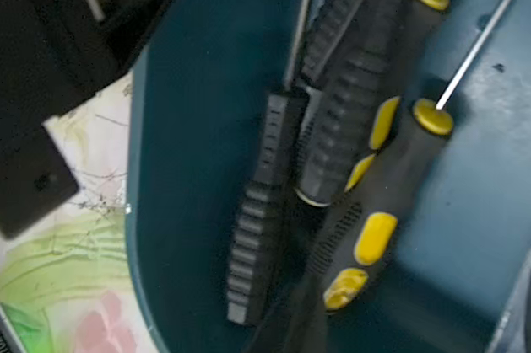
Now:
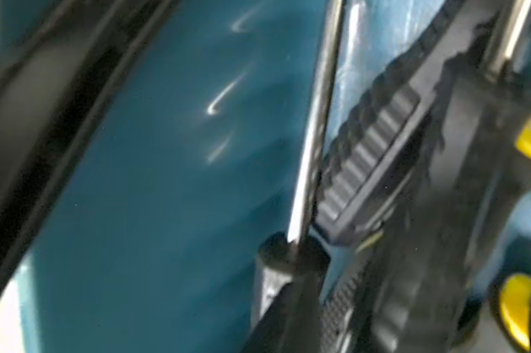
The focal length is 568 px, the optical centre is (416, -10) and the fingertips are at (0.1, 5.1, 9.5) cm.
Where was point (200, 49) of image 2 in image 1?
out of view
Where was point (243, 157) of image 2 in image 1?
[260, 34]
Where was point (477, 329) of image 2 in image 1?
[400, 125]
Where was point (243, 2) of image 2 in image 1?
out of view
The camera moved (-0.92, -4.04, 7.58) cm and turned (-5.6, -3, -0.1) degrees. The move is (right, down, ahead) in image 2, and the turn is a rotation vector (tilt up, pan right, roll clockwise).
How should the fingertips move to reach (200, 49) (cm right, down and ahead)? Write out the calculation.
Same point in image 1: out of view, so can't triangulate
Estimated depth ~ 10.4 cm
Right of the camera = (x - centre x) * depth / focal length = (200 - 416) * 10.4 / 568 = -4.0 cm
Down from the camera = (y - centre y) * depth / focal length = (49 - (-10)) * 10.4 / 568 = 1.1 cm
Offset = (right, down, depth) - fingertips = (-4.0, 1.1, 10.4) - (0.1, 5.1, 9.5) = (-4.1, -4.0, 0.9) cm
Would closing now pinch that exact spot? no
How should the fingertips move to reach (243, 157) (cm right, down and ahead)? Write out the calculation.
Same point in image 1: (260, 34)
Lens distortion: small
Corrected for the turn = (260, 34) rotated by (5.6, 3, 0.1) degrees = (292, -22)
Shift in y = -22 - 157 = -179 px
Pixels from centre = -22 - (-10) = -12 px
Depth = (focal length * move down - pixels from centre * move ahead) / shift = (568 * (-4.04) - (-12) * 7.58) / (-179) = (-2294.72 - (-90.96)) / (-179) = -2203.76 / (-179) = 12.3 cm
Right of the camera ~ -3.8 cm
Down from the camera ~ 3.4 cm
Offset = (right, down, depth) - fingertips = (-3.8, 3.4, 12.3) - (0.1, 5.1, 9.5) = (-3.9, -1.7, 2.8) cm
Would closing now pinch that exact spot? no
